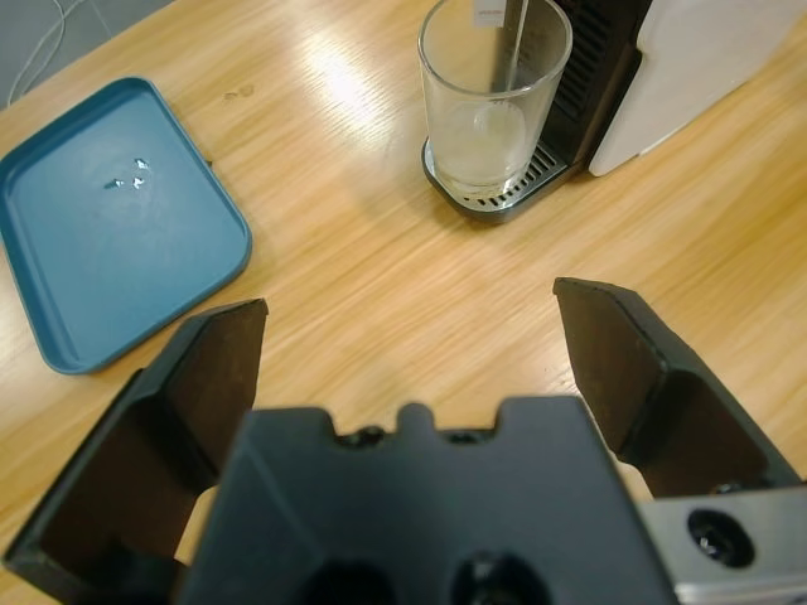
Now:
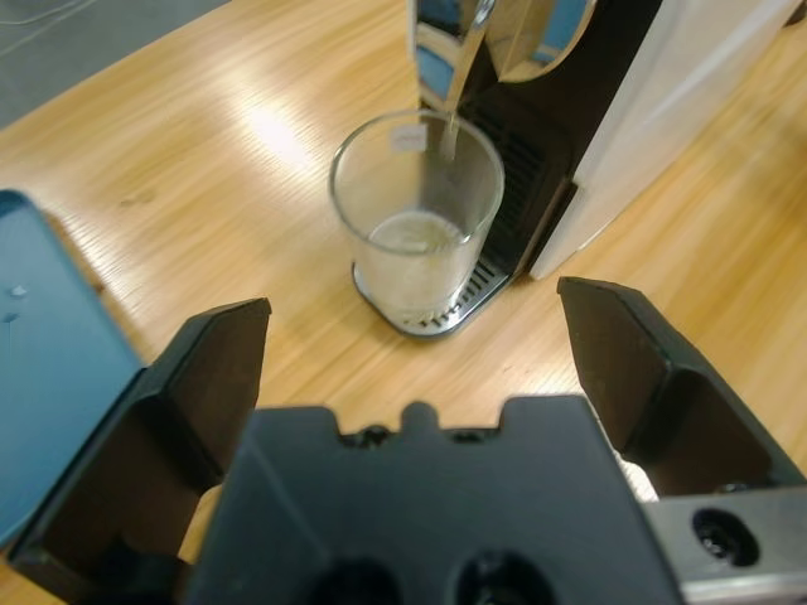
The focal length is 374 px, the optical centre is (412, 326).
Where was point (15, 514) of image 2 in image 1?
[137, 329]
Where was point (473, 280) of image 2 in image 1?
[533, 166]
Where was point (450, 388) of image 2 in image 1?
[499, 267]
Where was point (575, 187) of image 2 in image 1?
[639, 56]
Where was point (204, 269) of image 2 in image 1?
[295, 153]
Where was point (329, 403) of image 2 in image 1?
[392, 270]
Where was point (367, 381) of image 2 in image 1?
[426, 255]
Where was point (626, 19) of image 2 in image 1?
out of view
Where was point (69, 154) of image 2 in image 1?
[184, 51]
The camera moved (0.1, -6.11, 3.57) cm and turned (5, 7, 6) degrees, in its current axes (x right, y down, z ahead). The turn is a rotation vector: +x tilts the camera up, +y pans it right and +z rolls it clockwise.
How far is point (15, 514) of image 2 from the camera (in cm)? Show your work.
Same point in image 1: (137, 329)
Lens distortion: too large to triangulate
Estimated depth ≈ 20.3 cm
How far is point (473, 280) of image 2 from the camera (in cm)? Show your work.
Same point in image 1: (533, 166)
Lens distortion: small
Without the rotation = (533, 166) rotated by (-5, -7, -6) degrees = (467, 199)
Disparity in y = 199 - 280 = -81 px
Pixels from centre = 199 - 326 = -127 px
Depth = (focal length · move down - pixels from centre · move ahead) / disparity = (374 · (-6.11) - (-127) · 3.57) / (-81) = (-2285.14 - (-453.39)) / (-81) = -1831.75 / (-81) = 22.6 cm
